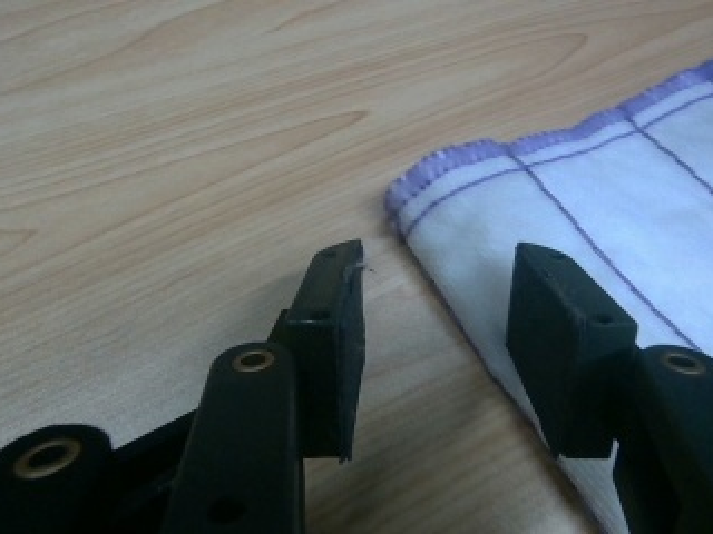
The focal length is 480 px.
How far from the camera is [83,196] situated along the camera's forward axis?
0.403 ft

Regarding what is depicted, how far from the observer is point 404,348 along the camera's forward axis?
0.108 meters

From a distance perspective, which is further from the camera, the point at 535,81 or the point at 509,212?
the point at 535,81

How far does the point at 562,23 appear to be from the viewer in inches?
6.94

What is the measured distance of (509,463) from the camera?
0.097m

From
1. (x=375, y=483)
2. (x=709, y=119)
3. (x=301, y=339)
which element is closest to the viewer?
(x=301, y=339)

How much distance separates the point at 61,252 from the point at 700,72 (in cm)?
18.9

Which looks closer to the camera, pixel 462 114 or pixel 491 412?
pixel 491 412

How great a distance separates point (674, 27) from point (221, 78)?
17.5 centimetres

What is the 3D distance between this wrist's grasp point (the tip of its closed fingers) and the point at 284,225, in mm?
42

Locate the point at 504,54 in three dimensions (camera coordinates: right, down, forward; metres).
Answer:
(0.052, -0.074, 0.164)

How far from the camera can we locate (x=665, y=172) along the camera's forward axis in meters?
0.127

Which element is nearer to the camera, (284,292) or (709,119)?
(284,292)

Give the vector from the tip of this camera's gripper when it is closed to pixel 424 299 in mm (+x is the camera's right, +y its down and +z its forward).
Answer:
(-3, 1, 3)

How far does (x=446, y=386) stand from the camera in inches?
4.10

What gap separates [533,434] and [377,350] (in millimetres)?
38

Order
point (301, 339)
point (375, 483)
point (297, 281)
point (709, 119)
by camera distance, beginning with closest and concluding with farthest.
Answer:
point (301, 339) → point (375, 483) → point (297, 281) → point (709, 119)

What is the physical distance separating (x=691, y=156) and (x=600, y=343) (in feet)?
0.319

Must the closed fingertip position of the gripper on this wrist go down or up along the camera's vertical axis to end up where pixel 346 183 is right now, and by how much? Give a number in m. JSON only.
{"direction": "up", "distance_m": 0.029}

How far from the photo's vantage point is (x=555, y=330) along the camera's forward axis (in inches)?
2.89

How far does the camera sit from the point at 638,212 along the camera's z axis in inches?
4.66

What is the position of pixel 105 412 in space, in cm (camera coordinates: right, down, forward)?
(-4.9, 2.9, 9.8)

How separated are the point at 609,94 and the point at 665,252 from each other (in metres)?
0.072

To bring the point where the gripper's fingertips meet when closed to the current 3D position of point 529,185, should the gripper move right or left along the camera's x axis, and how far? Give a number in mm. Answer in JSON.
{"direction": "right", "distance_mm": 25}

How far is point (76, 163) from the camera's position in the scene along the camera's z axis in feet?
0.419

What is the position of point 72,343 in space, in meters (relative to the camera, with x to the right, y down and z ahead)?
(-0.059, 0.016, 0.104)
